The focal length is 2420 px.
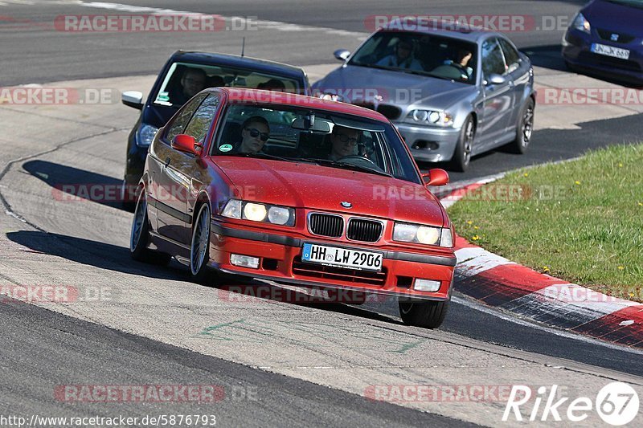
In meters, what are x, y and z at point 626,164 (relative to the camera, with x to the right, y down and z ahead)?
(3.70, -0.61, 29.37)

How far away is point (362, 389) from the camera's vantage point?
11.7 metres

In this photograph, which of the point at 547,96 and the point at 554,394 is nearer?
the point at 554,394

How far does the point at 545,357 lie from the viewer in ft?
47.1

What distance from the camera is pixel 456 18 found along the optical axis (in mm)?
64500

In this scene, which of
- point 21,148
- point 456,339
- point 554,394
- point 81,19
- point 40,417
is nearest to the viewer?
point 40,417

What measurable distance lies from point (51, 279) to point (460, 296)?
5237mm

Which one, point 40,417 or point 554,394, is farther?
point 554,394

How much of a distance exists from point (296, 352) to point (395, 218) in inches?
123

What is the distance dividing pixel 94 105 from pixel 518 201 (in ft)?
39.4

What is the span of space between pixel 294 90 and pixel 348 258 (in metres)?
10.7

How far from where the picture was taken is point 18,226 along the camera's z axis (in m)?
21.0

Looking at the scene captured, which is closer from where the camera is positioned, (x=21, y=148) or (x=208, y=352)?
(x=208, y=352)

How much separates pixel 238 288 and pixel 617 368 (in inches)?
123

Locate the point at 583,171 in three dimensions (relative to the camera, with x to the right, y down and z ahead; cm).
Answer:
(312, -51, 2887)

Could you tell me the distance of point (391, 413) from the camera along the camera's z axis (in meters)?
11.1

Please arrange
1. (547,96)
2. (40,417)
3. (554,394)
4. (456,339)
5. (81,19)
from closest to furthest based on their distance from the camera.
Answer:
(40,417)
(554,394)
(456,339)
(547,96)
(81,19)

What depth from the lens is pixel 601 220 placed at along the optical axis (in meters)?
23.4

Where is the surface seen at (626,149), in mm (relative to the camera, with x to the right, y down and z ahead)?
(3976, -838, 31531)

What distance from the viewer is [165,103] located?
26094 mm

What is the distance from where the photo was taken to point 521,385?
12328 millimetres

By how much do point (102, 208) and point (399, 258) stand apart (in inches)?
397

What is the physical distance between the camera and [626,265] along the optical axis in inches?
797
